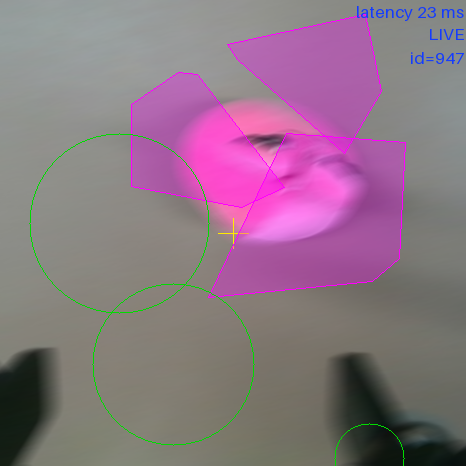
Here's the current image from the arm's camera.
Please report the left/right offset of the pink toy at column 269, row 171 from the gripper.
right: 4.8 cm
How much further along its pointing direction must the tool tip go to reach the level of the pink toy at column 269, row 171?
24.6 cm
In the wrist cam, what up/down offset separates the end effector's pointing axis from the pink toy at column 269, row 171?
up: 6.5 cm
